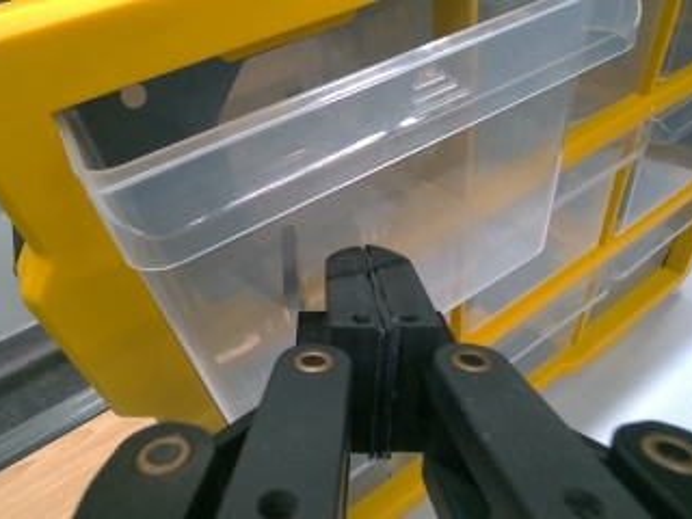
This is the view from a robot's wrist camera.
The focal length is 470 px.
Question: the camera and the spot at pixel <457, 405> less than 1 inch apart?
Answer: Nope.

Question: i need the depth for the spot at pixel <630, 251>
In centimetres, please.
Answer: About 30.9 centimetres.

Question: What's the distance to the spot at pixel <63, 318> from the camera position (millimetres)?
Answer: About 103 millimetres.

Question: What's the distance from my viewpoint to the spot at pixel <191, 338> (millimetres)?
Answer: About 102 millimetres.

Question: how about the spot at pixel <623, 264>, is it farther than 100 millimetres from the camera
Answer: Yep.

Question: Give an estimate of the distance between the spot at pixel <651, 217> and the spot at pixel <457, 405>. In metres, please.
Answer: About 0.306 metres.

